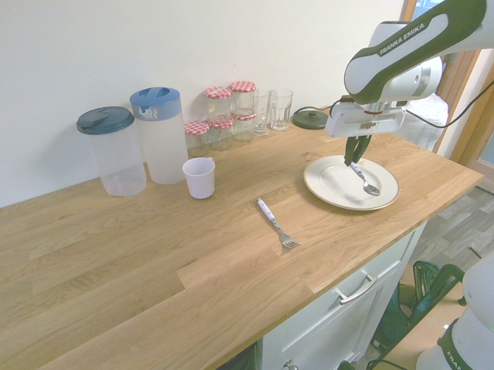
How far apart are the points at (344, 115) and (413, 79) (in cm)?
17.2
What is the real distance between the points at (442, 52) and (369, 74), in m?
0.116
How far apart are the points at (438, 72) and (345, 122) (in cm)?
20.7
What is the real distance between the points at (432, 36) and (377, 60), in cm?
9.4
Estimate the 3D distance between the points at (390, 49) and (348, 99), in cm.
20.8
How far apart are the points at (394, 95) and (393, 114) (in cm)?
19.7
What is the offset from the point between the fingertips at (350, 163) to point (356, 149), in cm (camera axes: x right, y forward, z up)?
0.6, -2.8, 3.4
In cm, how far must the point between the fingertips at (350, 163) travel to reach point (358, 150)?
4.7
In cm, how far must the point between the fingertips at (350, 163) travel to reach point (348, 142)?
6.9
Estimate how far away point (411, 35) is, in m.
0.440
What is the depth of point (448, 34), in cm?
39.4
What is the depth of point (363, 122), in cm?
71.2
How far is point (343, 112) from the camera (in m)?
0.682
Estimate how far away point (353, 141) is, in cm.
75.2
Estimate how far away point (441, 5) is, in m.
0.401
